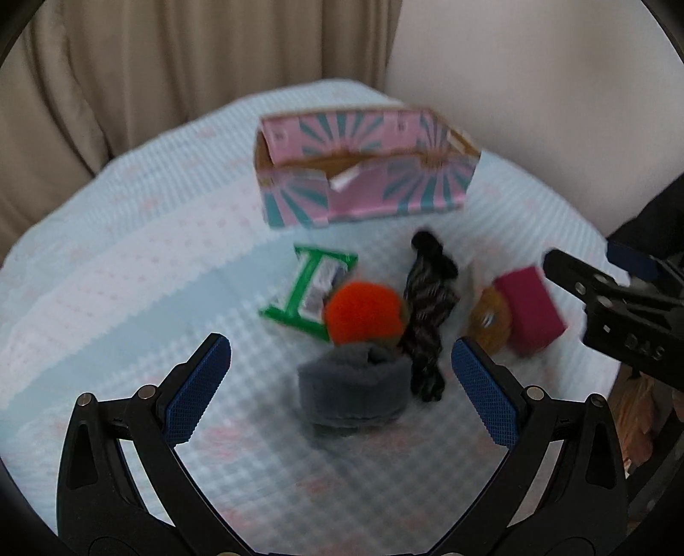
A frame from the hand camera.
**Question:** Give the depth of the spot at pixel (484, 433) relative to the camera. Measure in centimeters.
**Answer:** 19.1

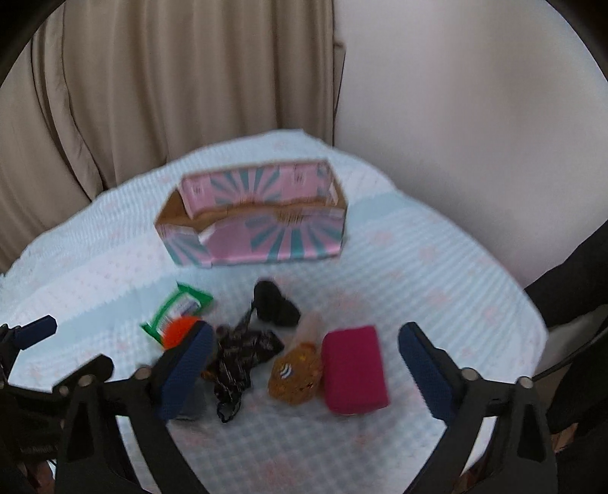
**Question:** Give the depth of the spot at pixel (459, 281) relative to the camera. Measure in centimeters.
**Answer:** 34.6

